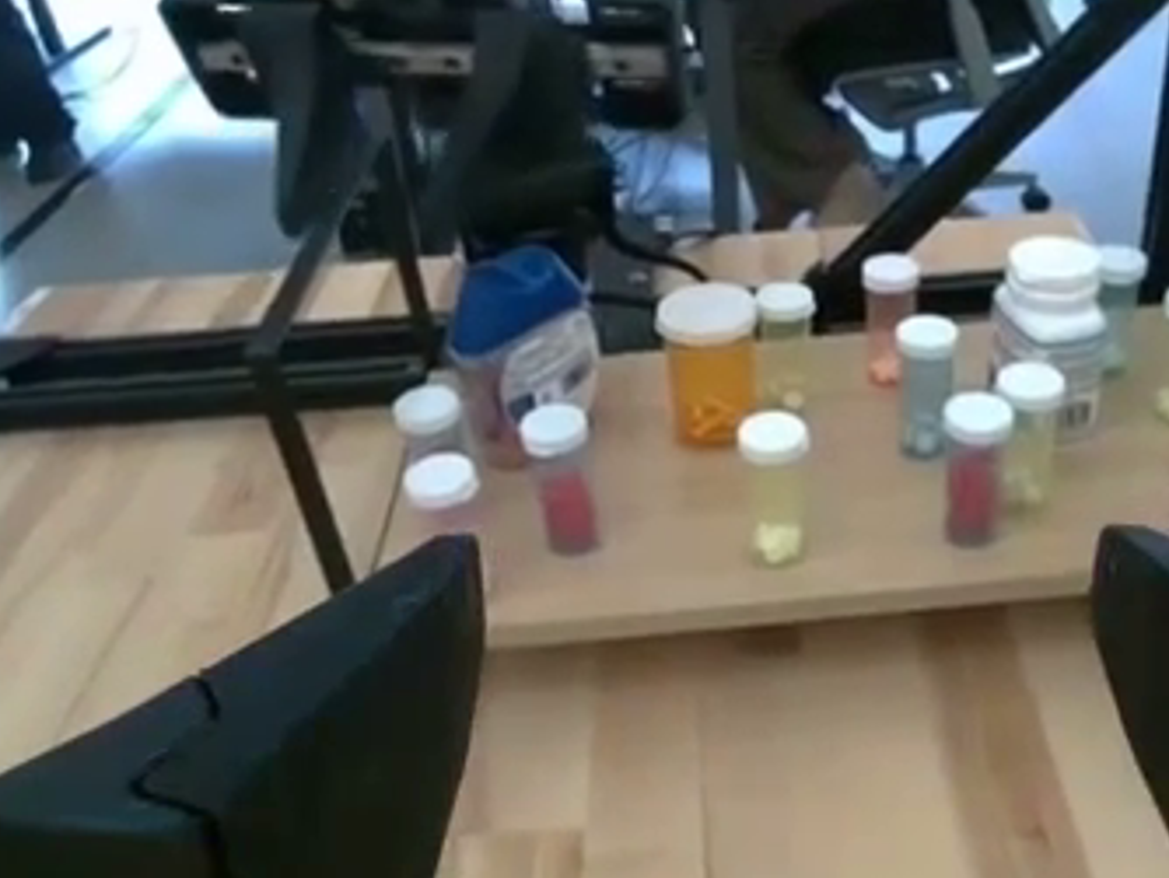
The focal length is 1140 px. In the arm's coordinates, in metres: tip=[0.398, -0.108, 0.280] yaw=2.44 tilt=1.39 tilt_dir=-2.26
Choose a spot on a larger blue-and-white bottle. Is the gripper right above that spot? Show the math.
Larger blue-and-white bottle: pixel (523, 358)
Spot straight below the gripper: below the picture
Gap right in the picture: about -0.091 m
Gap up in the picture: about 0.349 m
Picture right, in the arm's axes = (cos(yaw), sin(yaw)) = (cos(2.44), sin(2.44)) = (-0.764, 0.645)
Picture up, in the arm's axes = (-sin(yaw), cos(yaw)) = (-0.645, -0.764)
Move = gap right * picture right + gap up * picture up = -0.091 * (-0.764, 0.645) + 0.349 * (-0.645, -0.764) = (-0.156, -0.325) m
New position = tip + move = (0.398, -0.108) + (-0.156, -0.325) = (0.242, -0.433) m
Length of the move = sqrt((-0.156)^2 + (-0.325)^2) = 0.361 m
Lined up (within 0.02 m)? 0.361 >= 0.02, so no
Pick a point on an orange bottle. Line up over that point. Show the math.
Orange bottle: pixel (715, 358)
Spot straight below the gripper: below the picture
Gap right in the picture: about -0.007 m
Gap up in the picture: about 0.357 m
Picture right, in the arm's axes = (cos(yaw), sin(yaw)) = (cos(2.44), sin(2.44)) = (-0.764, 0.645)
Picture up, in the arm's axes = (-sin(yaw), cos(yaw)) = (-0.645, -0.764)
Move = gap right * picture right + gap up * picture up = -0.007 * (-0.764, 0.645) + 0.357 * (-0.645, -0.764) = (-0.225, -0.277) m
New position = tip + move = (0.398, -0.108) + (-0.225, -0.277) = (0.173, -0.385) m
Length of the move = sqrt((-0.225)^2 + (-0.277)^2) = 0.357 m
Lined up already (within 0.02 m)? 0.357 >= 0.02, so no
